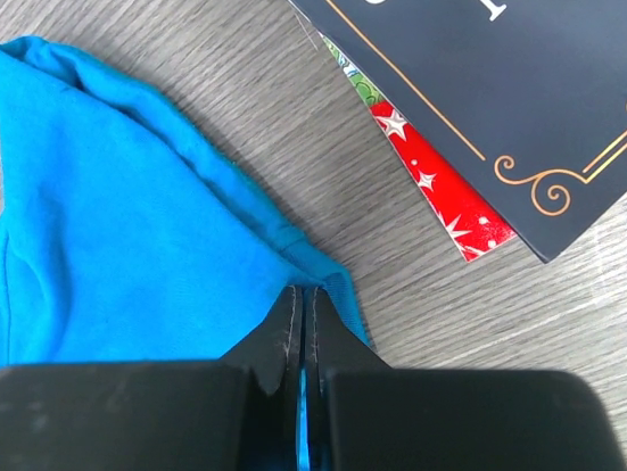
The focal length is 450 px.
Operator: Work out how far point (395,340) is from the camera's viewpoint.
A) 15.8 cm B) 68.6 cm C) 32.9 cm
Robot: A)
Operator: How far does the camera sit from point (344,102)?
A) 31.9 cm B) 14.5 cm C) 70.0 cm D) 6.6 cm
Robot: B)
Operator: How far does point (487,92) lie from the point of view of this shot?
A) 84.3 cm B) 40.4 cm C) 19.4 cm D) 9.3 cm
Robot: D)
